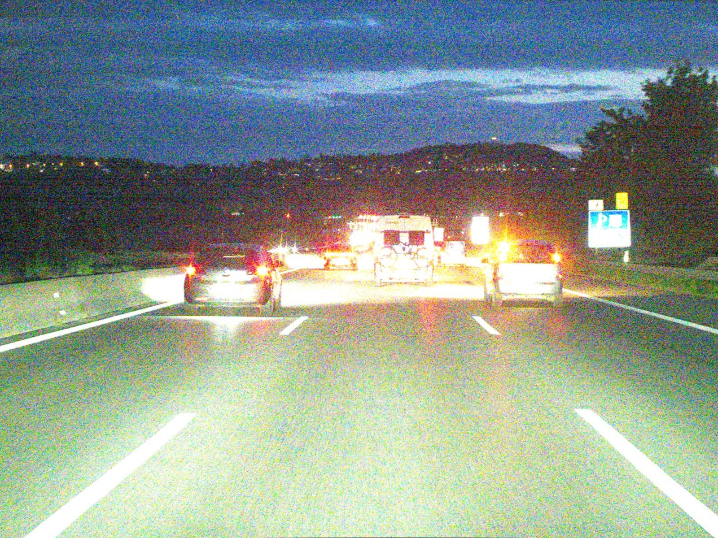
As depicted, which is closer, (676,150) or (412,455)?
(412,455)

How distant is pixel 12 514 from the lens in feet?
28.7

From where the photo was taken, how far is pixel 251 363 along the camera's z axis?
19236mm

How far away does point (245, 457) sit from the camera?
11.0 meters

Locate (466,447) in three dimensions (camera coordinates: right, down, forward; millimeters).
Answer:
(819, 1342, 11653)

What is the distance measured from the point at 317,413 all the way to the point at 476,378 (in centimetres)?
399

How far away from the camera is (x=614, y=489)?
9.56 metres

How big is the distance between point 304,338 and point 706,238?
53804 millimetres

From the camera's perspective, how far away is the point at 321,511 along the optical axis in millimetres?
8844

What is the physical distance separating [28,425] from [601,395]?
232 inches

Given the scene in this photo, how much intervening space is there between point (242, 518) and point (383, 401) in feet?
21.0

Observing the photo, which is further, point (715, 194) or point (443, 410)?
point (715, 194)

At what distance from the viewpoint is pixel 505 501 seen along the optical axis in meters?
9.04

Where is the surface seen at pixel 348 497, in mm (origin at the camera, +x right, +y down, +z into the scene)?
(-66, 1388, 9401)

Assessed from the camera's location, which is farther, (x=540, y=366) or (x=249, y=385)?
(x=540, y=366)

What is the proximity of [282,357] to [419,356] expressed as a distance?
187 centimetres

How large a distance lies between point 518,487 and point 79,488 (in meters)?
2.73

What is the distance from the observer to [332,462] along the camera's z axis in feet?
35.2

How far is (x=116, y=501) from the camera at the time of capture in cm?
907

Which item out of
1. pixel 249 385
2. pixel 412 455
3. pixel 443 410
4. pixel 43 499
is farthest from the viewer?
pixel 249 385

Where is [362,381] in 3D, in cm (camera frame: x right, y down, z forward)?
(4, 123, 1700)

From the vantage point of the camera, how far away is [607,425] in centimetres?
1304

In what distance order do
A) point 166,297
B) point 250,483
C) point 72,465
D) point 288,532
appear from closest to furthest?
point 288,532, point 250,483, point 72,465, point 166,297
